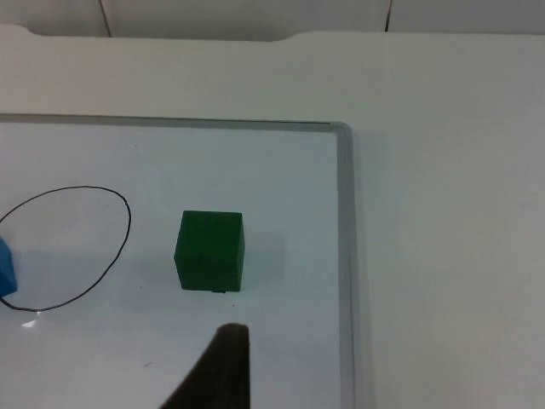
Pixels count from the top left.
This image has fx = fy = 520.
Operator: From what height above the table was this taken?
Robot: 372 mm
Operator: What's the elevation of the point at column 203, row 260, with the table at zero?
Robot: 47 mm
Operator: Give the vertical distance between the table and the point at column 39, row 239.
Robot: 0 mm
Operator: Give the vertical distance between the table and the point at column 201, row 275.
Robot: 27 mm
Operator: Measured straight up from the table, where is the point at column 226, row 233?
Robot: 53 mm
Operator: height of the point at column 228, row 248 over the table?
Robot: 51 mm
